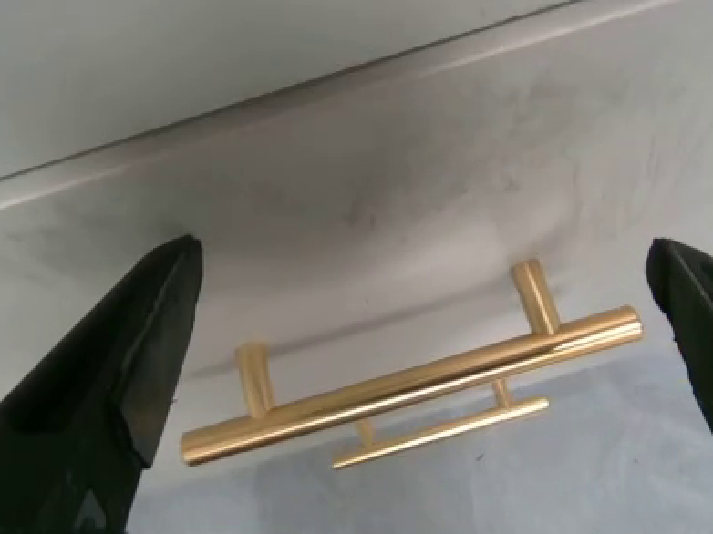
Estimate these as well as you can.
**Question:** distance from point x=254, y=507 to point x=467, y=452? (in metres) Roughly is fine.
**Answer:** 0.24 meters

**Question:** What's the range from the camera to point x=185, y=533? (in metres) Roughly is fine.
**Answer:** 0.66 meters

**Question:** From where this photo was taken, how far away is point x=635, y=445? (in metres) Roughly is fine.
**Answer:** 0.59 meters

**Question:** Tell me the distance from the viewpoint to point x=254, y=507. (in metres) Roughly is fine.
**Answer:** 0.65 meters

**Question:** What is the depth value of point x=485, y=503? (in metres) Roughly is fine.
**Answer:** 0.60 meters

**Question:** Measure how far point x=582, y=494 and point x=485, y=503 are from each other. (in metres) Roughly is fine.
**Answer:** 0.10 meters

**Question:** I want to know how far point x=504, y=478 is from the camera. (in metres) Roughly is fine.
**Answer:** 0.60 meters

**Question:** please estimate depth for point x=467, y=452
(in metres) Roughly is fine.
**Answer:** 0.62 meters

